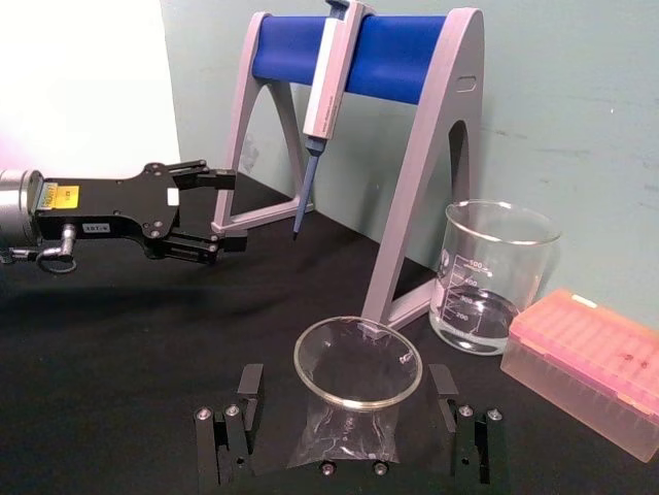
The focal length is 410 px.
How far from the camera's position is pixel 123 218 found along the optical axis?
30.1 centimetres

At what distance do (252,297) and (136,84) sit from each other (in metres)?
0.751

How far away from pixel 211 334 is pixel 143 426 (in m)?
0.104

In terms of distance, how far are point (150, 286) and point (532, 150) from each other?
40.7 centimetres

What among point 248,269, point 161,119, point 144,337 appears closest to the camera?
point 144,337

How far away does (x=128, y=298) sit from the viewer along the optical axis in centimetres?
41.4

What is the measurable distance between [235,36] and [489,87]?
0.497 metres

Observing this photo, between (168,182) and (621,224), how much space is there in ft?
1.240

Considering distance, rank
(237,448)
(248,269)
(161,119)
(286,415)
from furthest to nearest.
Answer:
(161,119) → (248,269) → (286,415) → (237,448)

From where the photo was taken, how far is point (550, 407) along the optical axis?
31.4 cm

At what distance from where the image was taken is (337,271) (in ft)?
1.584

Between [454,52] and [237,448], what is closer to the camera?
[237,448]

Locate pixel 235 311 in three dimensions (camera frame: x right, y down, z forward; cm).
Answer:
(-9.1, 6.4, 40.4)

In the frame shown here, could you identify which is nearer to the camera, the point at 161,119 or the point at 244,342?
the point at 244,342

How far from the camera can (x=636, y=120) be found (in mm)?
307

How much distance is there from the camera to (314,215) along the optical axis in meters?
0.638

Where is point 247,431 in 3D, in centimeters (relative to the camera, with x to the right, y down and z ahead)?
(-2.6, 6.1, 13.4)

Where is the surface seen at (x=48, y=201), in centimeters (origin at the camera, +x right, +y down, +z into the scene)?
(-20.1, -3.3, 29.1)

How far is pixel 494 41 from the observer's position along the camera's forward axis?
373mm

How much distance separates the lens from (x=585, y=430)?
0.975 ft

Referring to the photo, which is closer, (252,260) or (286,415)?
(286,415)

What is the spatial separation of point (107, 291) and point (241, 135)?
24.4cm

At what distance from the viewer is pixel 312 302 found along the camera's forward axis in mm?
425
